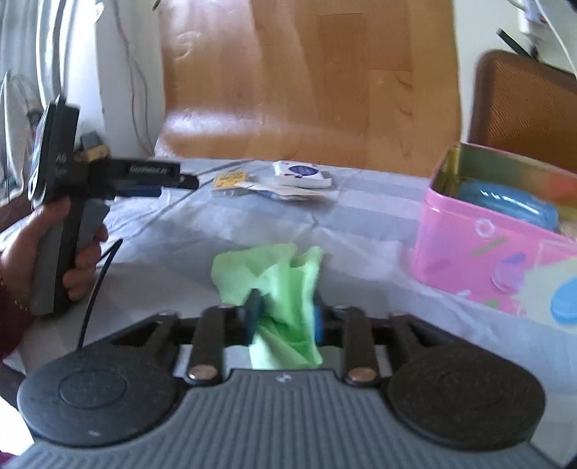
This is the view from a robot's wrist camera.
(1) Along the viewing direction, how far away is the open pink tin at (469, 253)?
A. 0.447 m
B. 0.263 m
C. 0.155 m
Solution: C. 0.155 m
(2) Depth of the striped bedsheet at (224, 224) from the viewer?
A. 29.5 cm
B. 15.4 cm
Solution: A. 29.5 cm
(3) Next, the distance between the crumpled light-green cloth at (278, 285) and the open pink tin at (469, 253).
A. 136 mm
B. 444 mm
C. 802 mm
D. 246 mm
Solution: A. 136 mm
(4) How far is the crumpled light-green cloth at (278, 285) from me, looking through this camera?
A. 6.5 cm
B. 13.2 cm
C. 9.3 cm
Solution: B. 13.2 cm
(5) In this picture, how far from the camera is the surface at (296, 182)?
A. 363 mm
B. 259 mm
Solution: A. 363 mm
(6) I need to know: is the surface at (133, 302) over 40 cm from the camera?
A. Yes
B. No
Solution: B. No
